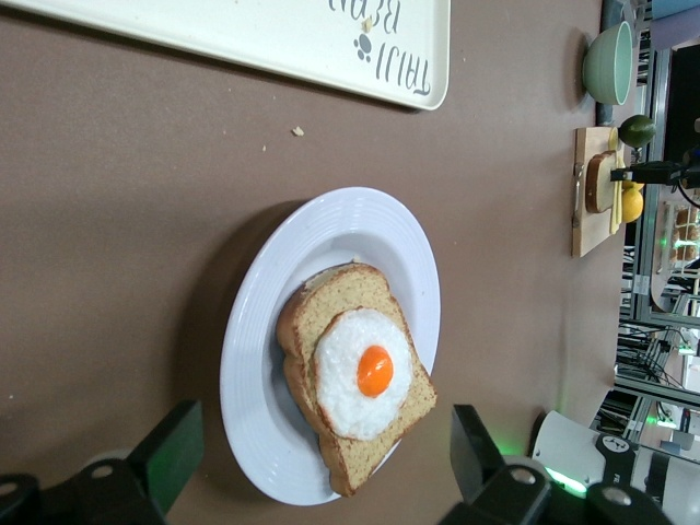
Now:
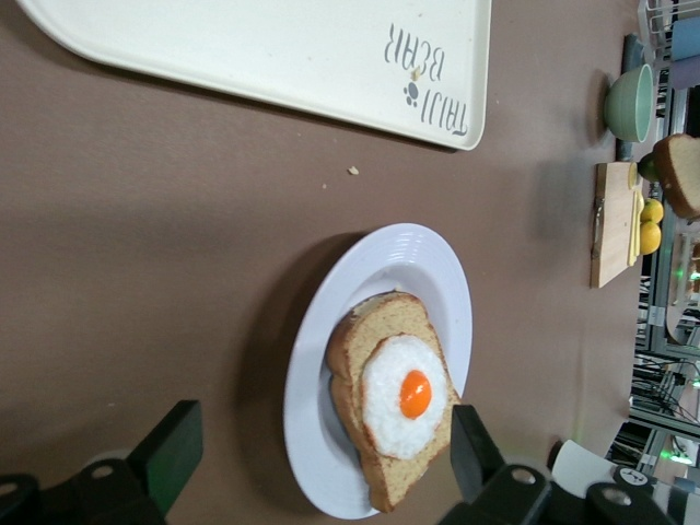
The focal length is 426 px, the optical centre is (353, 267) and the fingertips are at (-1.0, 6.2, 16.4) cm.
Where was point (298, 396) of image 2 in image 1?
[237, 377]
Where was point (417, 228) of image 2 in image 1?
[371, 192]
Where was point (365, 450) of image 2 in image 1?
[322, 432]
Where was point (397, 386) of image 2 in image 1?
[354, 363]
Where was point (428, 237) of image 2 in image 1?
[385, 203]
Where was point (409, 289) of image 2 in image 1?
[367, 259]
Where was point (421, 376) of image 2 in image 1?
[382, 352]
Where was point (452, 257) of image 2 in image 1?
[414, 224]
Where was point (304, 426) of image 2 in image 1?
[248, 409]
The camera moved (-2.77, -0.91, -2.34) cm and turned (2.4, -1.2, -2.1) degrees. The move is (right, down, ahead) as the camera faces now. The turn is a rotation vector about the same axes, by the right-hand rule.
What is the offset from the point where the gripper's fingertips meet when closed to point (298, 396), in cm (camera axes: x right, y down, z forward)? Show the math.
Match in image 1: (237, 377)
Lens distortion: small
Corrected for the turn = (237, 377) rotated by (-2.4, 1.2, 2.1) degrees = (241, 391)
Parallax in x = 241 - 298 = -57 px
Pixels from centre = 241 - 353 = -112 px
Depth = (focal length * move right - pixels from centre * move ahead) / parallax = (426 * (-2.77) - (-112) * (-2.34)) / (-57) = (-1180.02 - 262.08) / (-57) = -1442.1 / (-57) = 25.3 cm
Right of the camera = (x - centre x) * depth / focal length = (298 - 353) * 25.3 / 426 = -3.3 cm
Down from the camera = (y - centre y) * depth / focal length = (396 - 267) * 25.3 / 426 = 7.7 cm
Offset = (right, down, depth) - fingertips = (-3.3, 7.7, 25.3) - (-1.0, 6.2, 16.4) = (-2.3, 1.5, 8.9) cm
Would the fingertips close on that exact spot? no
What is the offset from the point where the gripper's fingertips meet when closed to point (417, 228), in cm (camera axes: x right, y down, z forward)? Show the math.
Match in image 1: (371, 192)
Lens distortion: small
Corrected for the turn = (371, 192) rotated by (-2.4, 1.2, 2.1) degrees = (382, 211)
Parallax in x = 382 - 417 = -35 px
Pixels from centre = 382 - 353 = 29 px
Depth = (focal length * move right - pixels from centre * move ahead) / parallax = (426 * (-2.77) - 29 * (-2.34)) / (-35) = (-1180.02 - (-67.86)) / (-35) = -1112.16 / (-35) = 31.8 cm
Right of the camera = (x - centre x) * depth / focal length = (417 - 353) * 31.8 / 426 = 4.8 cm
Down from the camera = (y - centre y) * depth / focal length = (228 - 267) * 31.8 / 426 = -2.9 cm
Offset = (right, down, depth) - fingertips = (4.8, -2.9, 31.8) - (-1.0, 6.2, 16.4) = (5.8, -9.1, 15.4) cm
Would the fingertips close on that exact spot? no
